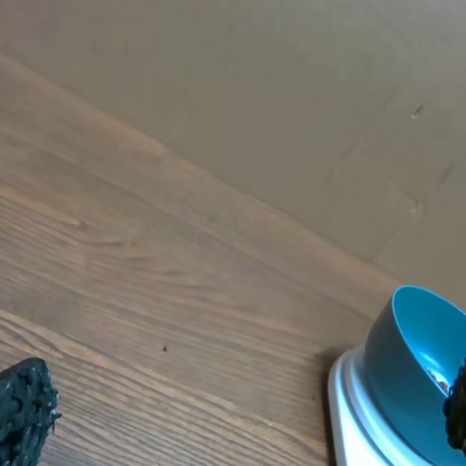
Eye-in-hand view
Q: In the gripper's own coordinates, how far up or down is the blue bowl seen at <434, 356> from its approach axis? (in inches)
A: It's 9 inches down in the gripper's frame.
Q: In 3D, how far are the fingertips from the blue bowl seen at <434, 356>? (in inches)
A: 15 inches, roughly.
